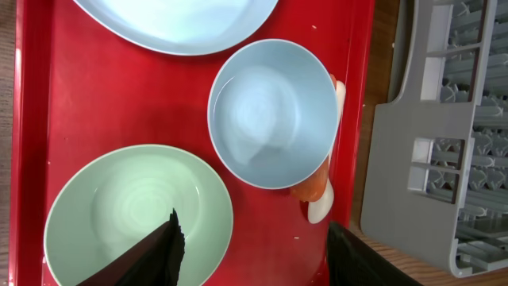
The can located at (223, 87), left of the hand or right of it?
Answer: I don't see a can.
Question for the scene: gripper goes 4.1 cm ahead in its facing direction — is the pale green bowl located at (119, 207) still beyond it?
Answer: yes
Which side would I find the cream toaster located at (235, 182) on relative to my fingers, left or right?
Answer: This image doesn't seem to have a cream toaster in it.
